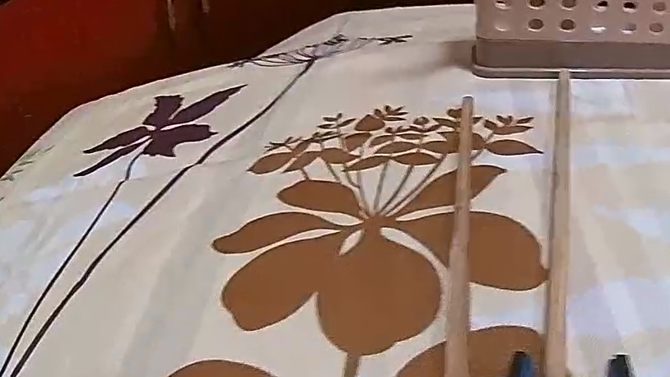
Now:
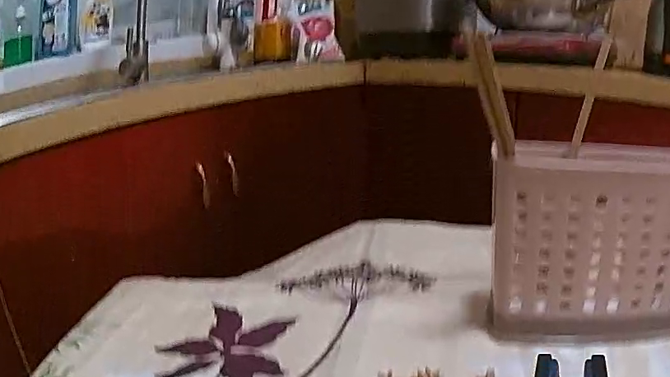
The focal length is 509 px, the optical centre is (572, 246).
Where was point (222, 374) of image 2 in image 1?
[143, 153]
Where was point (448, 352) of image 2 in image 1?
[416, 89]
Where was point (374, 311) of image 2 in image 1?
[332, 65]
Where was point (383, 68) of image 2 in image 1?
out of view
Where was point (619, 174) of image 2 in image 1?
out of view
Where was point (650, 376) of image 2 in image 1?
out of view
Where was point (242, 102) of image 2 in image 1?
out of view
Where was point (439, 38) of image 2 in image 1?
out of view
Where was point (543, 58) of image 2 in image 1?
out of view
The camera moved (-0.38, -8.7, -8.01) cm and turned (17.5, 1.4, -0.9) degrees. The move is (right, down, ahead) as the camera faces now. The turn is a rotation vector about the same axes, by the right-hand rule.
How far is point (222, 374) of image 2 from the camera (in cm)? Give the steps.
In image 1: (143, 153)
Lens distortion: too large to triangulate
Depth by eye ≈ 30.4 cm
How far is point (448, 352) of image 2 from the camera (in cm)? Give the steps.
In image 1: (416, 89)
Lens distortion: too large to triangulate
Depth by eye ≈ 37.6 cm
